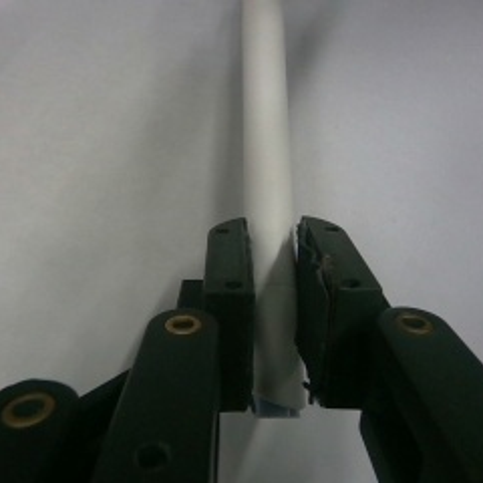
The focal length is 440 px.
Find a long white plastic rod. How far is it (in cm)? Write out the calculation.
Location: (266, 151)
Edge pixels: (245, 209), (293, 206)
Size in the image = √((293 − 245)² + (209 − 206)²) = 48 px
True size ≈ 1.0 cm
Depth = focal length × true size ÷ size in the image = 440 × 1.0 ÷ 48 = 9.2 cm
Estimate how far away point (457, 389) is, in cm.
5.7
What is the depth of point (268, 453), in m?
0.11
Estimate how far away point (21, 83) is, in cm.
15.8
